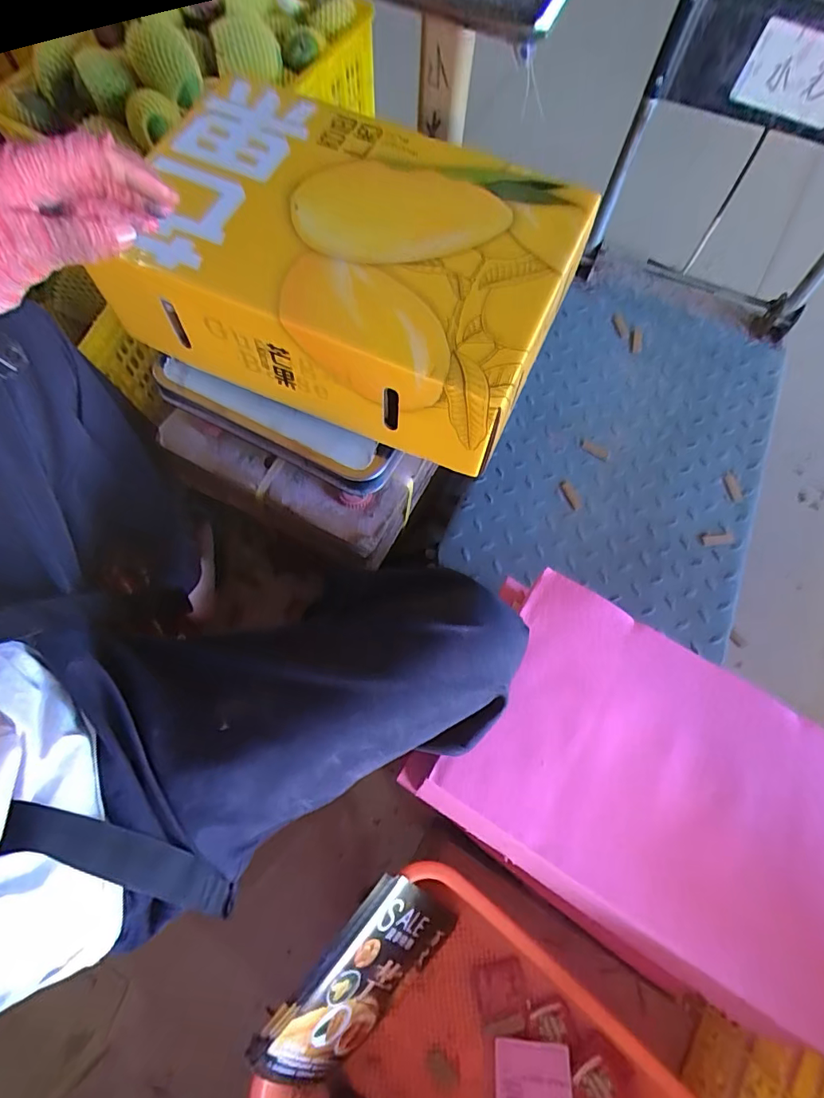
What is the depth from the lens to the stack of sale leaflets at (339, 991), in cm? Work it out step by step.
Opposite edges: (426, 892), (276, 1082)
True span across the line of sight ≈ 24.9 cm
Apparent span = sqrt((426 - 276)^2 + (1082 - 892)^2) = 242 px
Focal length ≈ 490 px
Distance from the camera = focal length * true span / apparent span = 490 * 24.9 / 242 = 50.4 cm
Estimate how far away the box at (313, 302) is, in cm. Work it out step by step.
Opposite edges: (153, 149), (562, 302)
True span across the line of sight ≈ 44.1 cm
Apparent span = sqrt((562 - 153)^2 + (302 - 149)^2) = 437 px
Distance from the camera = focal length * true span / apparent span = 490 * 44.1 / 437 = 49.4 cm
